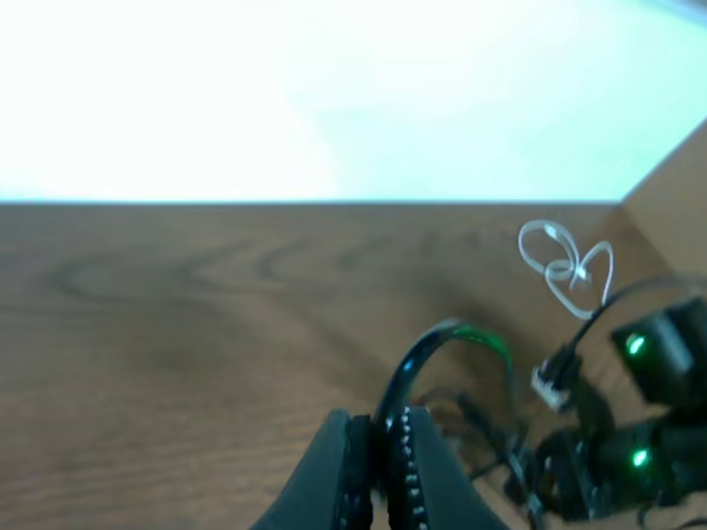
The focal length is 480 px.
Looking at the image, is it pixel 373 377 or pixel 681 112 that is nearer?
pixel 373 377

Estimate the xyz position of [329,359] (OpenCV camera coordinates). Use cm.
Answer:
(-2.6, 10.3, 52.1)

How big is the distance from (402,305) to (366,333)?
0.071 m

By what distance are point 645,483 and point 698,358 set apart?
0.098 meters

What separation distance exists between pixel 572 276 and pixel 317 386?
491mm

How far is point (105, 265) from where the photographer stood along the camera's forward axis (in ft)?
1.636

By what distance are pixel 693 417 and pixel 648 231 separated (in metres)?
0.742

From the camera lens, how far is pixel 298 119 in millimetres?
542

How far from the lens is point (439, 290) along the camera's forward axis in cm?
64.3

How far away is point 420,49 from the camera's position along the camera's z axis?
516 millimetres

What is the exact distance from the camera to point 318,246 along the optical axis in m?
0.616

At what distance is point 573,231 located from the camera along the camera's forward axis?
0.850 m

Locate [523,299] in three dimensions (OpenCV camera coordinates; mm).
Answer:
(251, 51, 692)

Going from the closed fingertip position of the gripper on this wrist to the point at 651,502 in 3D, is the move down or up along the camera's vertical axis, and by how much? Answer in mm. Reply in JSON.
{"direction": "down", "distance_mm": 135}

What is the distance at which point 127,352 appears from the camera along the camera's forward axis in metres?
0.454

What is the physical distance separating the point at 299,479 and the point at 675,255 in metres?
1.033

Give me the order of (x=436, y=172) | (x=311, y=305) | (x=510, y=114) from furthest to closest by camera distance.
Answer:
(x=436, y=172), (x=510, y=114), (x=311, y=305)

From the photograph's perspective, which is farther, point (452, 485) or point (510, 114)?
point (510, 114)

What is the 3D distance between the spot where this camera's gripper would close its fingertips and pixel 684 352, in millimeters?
297

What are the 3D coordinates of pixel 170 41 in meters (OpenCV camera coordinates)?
(-0.161, -0.197, 0.428)

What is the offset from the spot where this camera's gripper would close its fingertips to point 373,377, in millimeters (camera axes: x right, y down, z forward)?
(18, 90, 432)

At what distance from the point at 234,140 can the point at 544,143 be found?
0.471 m

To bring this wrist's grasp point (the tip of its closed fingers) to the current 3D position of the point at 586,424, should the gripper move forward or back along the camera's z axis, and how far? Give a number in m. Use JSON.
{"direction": "forward", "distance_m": 0.280}

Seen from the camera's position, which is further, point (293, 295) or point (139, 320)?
point (293, 295)

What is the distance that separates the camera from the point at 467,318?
628 millimetres

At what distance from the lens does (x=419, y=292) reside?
0.628m

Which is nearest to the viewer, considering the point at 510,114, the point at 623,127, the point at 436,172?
the point at 510,114
